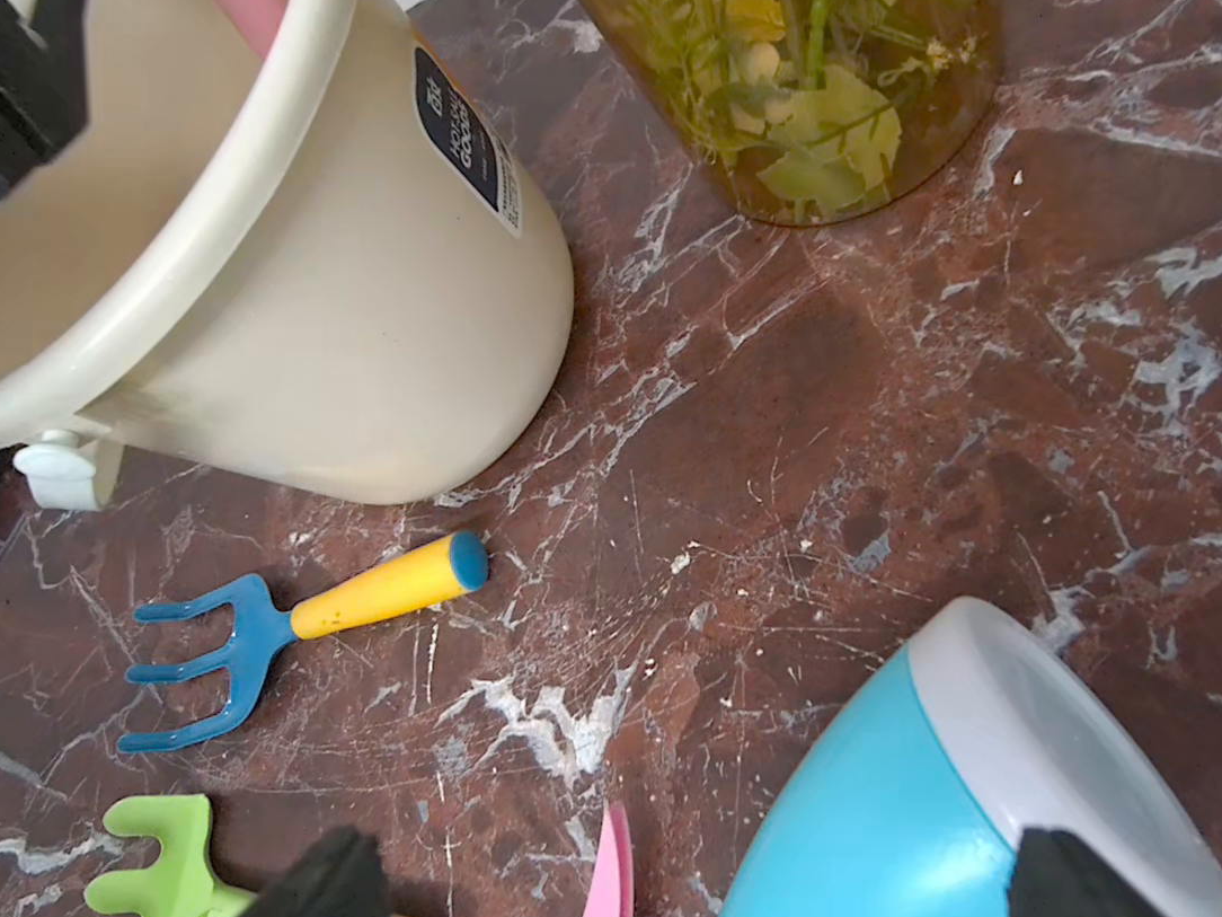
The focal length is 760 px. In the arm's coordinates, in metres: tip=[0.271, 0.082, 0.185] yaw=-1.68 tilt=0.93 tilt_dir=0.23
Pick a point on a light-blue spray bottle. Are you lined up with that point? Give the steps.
Light-blue spray bottle: pixel (853, 890)
Going straight down, the gripper lands at: (872, 816)
Error right in the picture: about -0.006 m
Error up in the picture: about -0.016 m
Picture right, in the arm's axes = (cos(yaw), sin(yaw)) = (cos(-1.68), sin(-1.68)) = (-0.109, -0.994)
Picture up, in the arm's axes = (-sin(yaw), cos(yaw)) = (0.994, -0.109)
Move = error right * picture right + error up * picture up = -0.006 * (-0.109, -0.994) + (-0.016) * (0.994, -0.109) = (-0.015, 0.008) m
Target = tip + move = (0.271, 0.082) + (-0.015, 0.008) = (0.256, 0.090) m
Distance to move = sqrt((-0.015)^2 + 0.008^2) = 0.017 m
Lined up (within 0.02 m)? 0.017 < 0.02, so yes
